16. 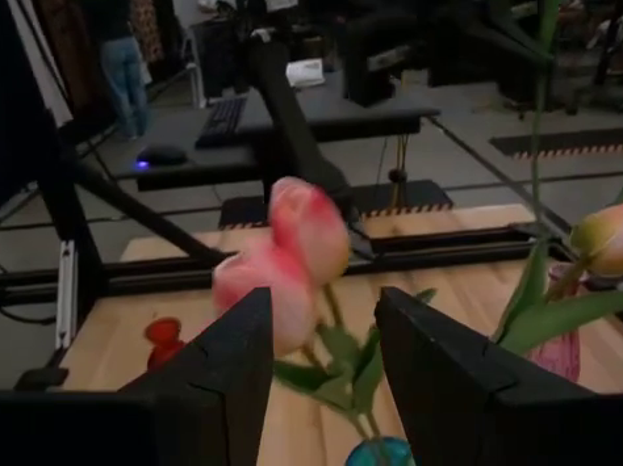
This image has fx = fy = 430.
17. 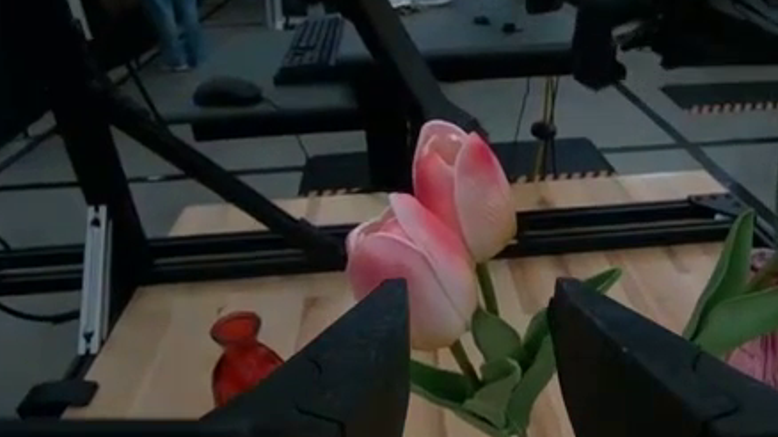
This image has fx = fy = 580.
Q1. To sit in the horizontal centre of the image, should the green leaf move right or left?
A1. left

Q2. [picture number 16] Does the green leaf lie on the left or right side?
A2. right

